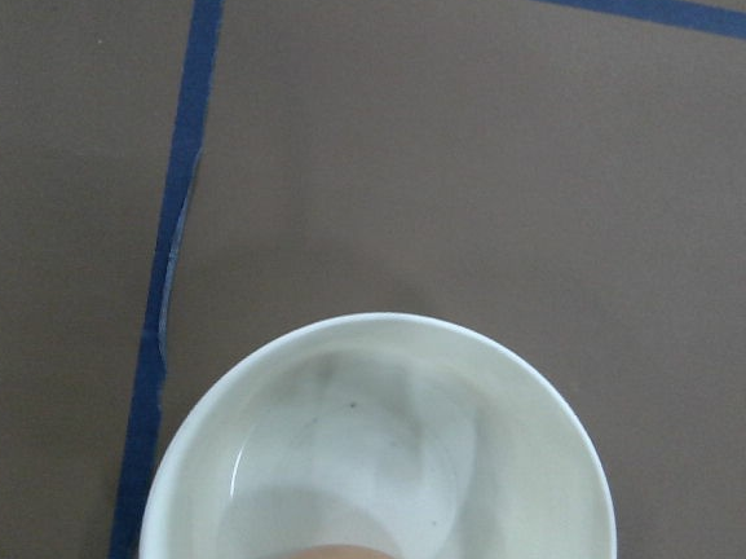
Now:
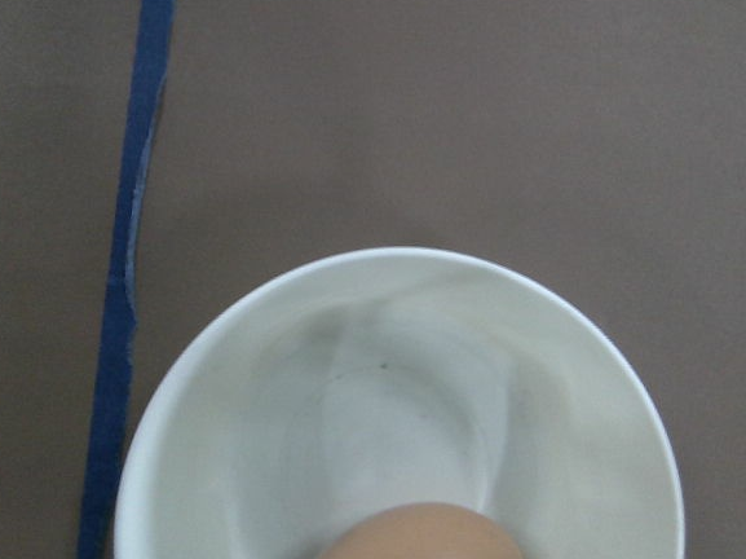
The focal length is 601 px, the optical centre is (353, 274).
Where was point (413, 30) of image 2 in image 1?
[420, 121]
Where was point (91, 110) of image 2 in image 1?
[132, 180]
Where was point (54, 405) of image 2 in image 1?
[91, 444]
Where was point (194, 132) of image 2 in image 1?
[225, 204]
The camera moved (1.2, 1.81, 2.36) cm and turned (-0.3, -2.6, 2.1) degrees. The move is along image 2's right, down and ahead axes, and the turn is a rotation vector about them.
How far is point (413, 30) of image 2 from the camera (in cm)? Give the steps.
Same point in image 1: (420, 121)
Lens distortion: small
With the camera's turn undone = (420, 121) rotated by (0.3, 2.6, -2.1) degrees = (442, 114)
Shift in y = 114 - 30 = 84 px
Pixels from centre = 114 - 274 = -160 px
Depth = (focal length * move down - pixels from centre * move ahead) / shift = (601 * 1.81 - (-160) * 2.36) / 84 = (1087.81 - (-377.6)) / 84 = 1465.41 / 84 = 17.4 cm
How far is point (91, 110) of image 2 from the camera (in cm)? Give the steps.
Same point in image 1: (132, 180)
Lens distortion: small
With the camera's turn undone = (132, 180) rotated by (0.3, 2.6, -2.1) degrees = (159, 186)
Shift in y = 186 - 110 = 76 px
Pixels from centre = 186 - 274 = -88 px
Depth = (focal length * move down - pixels from centre * move ahead) / shift = (601 * 1.81 - (-88) * 2.36) / 76 = (1087.81 - (-207.68)) / 76 = 1295.49 / 76 = 17.0 cm
